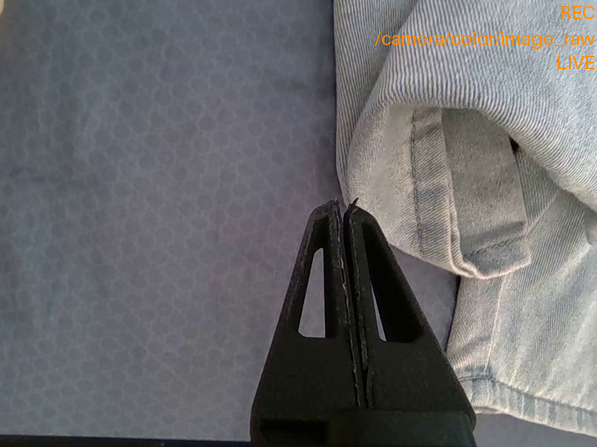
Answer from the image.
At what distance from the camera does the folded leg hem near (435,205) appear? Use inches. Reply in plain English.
Judging by eye, the folded leg hem near (435,205) is 7.4 in from the camera.
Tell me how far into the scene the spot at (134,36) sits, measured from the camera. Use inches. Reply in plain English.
The depth of the spot at (134,36) is 6.2 in.
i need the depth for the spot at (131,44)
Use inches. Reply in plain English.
The camera depth at the spot at (131,44) is 6.3 in.
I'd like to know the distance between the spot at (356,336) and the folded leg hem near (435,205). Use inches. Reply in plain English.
As the crow flies, the spot at (356,336) to the folded leg hem near (435,205) is 4.7 in.
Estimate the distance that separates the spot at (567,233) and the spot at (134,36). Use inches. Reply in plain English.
In the real scene, the spot at (567,233) and the spot at (134,36) are separated by 8.8 in, point to point.
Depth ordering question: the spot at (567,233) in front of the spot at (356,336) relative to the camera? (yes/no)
No
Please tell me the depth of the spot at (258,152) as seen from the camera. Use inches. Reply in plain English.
The spot at (258,152) has a depth from the camera of 7.1 in.
